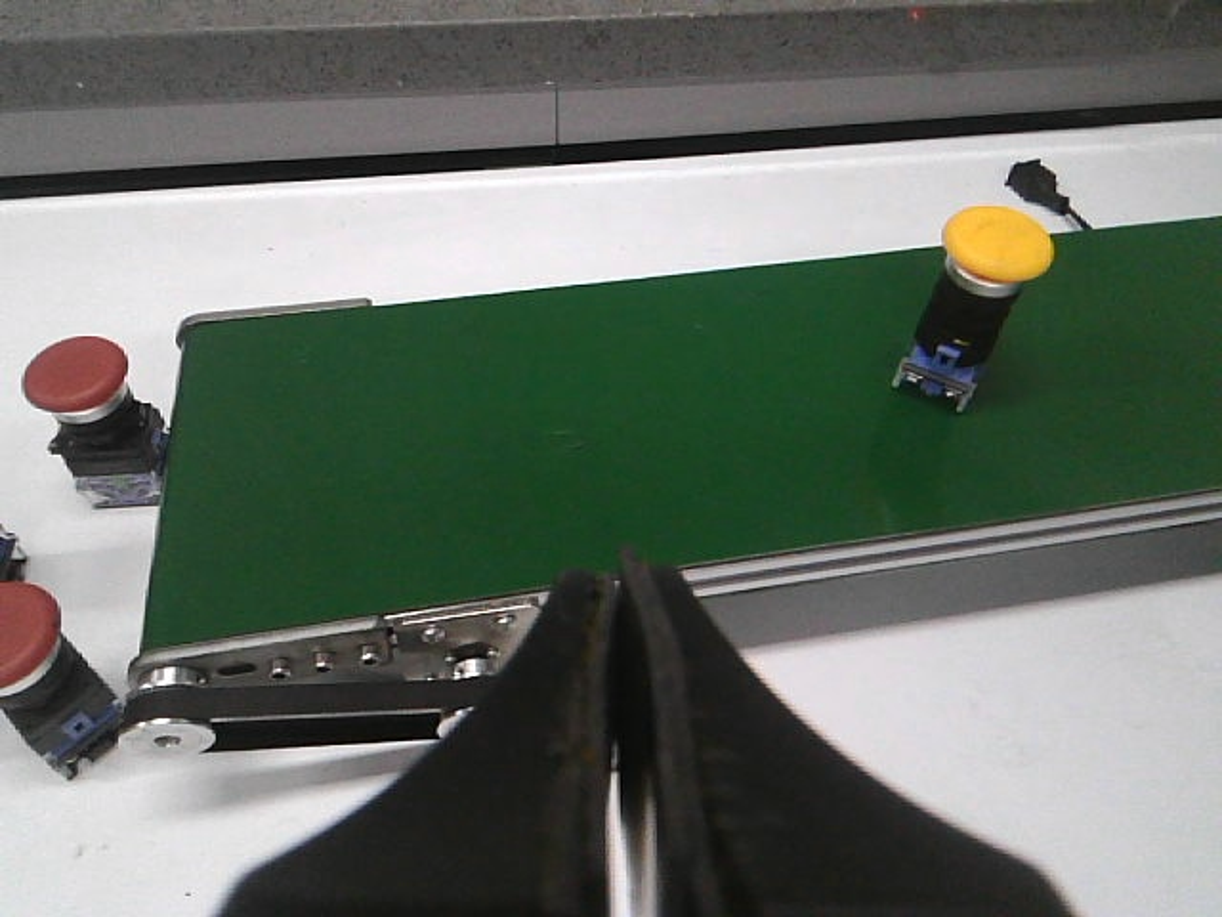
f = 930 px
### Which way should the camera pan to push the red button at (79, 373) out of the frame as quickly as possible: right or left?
Right

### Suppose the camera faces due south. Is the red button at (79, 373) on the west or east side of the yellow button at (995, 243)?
East

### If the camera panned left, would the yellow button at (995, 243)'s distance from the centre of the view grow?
Yes

